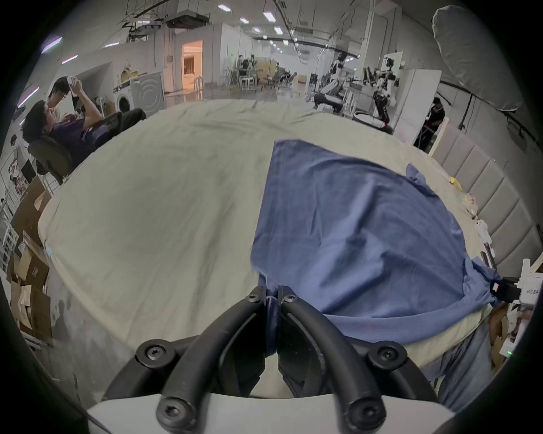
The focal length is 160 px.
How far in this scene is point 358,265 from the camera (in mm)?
189

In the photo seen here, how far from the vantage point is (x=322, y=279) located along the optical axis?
176 mm

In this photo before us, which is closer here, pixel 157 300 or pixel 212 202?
pixel 157 300

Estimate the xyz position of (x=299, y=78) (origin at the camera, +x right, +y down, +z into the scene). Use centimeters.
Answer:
(103.6, -524.5, 449.5)

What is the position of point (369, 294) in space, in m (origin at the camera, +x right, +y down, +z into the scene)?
(0.125, 0.098, 0.167)

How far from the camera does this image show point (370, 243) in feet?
0.71

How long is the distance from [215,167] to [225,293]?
0.805 feet

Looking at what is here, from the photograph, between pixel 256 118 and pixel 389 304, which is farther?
pixel 256 118

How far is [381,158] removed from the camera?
471mm

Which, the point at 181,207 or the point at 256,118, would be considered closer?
the point at 181,207

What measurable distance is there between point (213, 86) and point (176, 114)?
6468mm

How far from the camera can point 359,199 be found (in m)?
0.28

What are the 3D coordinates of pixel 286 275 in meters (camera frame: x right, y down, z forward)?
(0.017, 0.068, 0.182)

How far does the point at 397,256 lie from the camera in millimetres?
203

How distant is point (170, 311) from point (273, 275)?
0.424ft

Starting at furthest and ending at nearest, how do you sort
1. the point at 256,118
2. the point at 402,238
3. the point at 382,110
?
the point at 382,110 > the point at 256,118 > the point at 402,238

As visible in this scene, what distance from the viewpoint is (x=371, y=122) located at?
6.391 ft

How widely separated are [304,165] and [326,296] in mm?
268

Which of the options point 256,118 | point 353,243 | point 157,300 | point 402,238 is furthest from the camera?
point 256,118

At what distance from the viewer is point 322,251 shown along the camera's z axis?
8.00 inches

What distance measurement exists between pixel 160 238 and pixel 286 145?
34.0cm

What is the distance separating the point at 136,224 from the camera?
7.96 inches

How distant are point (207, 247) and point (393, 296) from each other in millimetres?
261
